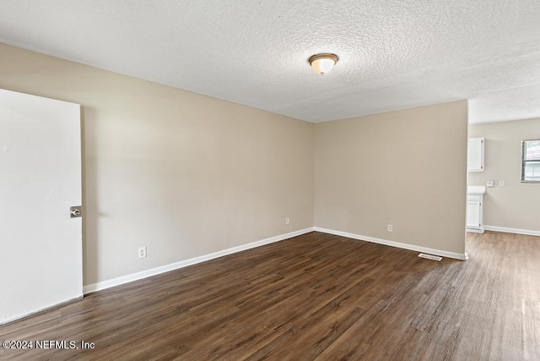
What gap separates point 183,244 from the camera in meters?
3.57

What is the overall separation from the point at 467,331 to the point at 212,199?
3348mm

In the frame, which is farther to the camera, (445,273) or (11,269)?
(445,273)

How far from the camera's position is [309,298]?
8.91ft

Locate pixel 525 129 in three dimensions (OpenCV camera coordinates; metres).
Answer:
(5.67, -1.12, 5.45)

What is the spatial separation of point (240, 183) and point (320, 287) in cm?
216

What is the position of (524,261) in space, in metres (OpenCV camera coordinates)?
(3.98, 1.27, 3.84)

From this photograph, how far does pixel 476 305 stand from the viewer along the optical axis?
2.58 m

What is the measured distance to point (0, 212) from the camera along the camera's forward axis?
2.19 m

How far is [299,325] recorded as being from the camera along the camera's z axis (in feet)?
7.32

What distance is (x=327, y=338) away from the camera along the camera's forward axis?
205 centimetres

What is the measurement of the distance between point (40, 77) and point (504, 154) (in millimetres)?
8410

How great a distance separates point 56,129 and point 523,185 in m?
8.41

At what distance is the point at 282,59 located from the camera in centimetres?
263

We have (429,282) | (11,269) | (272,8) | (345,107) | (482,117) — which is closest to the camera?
(272,8)

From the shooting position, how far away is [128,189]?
306cm

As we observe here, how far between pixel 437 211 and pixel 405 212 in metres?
0.50

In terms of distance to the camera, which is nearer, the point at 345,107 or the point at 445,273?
the point at 445,273

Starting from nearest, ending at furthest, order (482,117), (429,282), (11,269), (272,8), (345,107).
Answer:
1. (272,8)
2. (11,269)
3. (429,282)
4. (345,107)
5. (482,117)

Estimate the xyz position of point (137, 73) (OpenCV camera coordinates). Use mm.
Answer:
(-1613, -1301, 2979)

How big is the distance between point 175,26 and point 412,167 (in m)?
4.24

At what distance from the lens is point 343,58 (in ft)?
8.46
